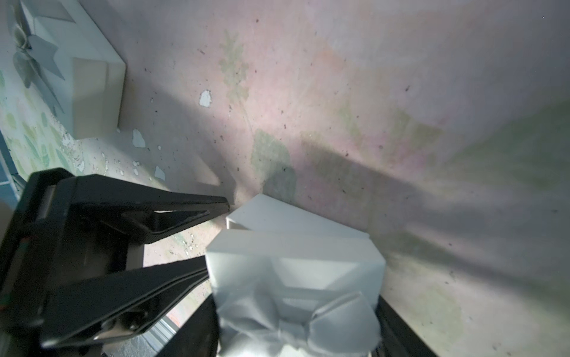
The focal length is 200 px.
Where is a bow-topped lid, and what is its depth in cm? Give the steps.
Location: (295, 256)
Opposite edges: (212, 292), (378, 292)
Size in the image = 378 - 212 = 166 px
True size ≈ 6.2 cm
Distance from the camera = focal length * true size / size in the image = 200 * 6.2 / 166 = 7.5 cm
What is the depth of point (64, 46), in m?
0.13
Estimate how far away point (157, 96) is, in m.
0.16
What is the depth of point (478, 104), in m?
0.08
